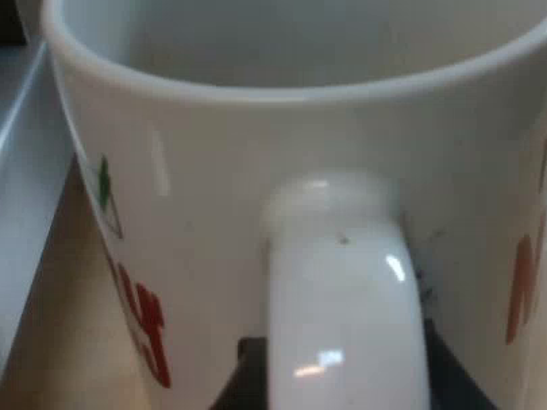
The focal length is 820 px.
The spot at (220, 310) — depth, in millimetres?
About 124 mm
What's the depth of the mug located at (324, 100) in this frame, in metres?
About 0.102 m
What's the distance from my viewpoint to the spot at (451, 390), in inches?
About 3.4 in
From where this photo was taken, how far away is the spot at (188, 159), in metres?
About 0.110 m
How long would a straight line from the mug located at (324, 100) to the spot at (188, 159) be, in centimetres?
About 2.1 cm
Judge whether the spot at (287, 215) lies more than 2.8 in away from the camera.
Yes
